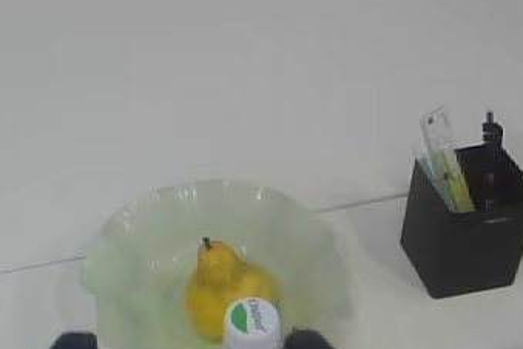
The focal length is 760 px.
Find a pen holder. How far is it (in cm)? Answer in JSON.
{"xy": [462, 254], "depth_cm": 61.4}
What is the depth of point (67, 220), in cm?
75.7
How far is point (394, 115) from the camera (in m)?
0.846
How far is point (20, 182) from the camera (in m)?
0.807
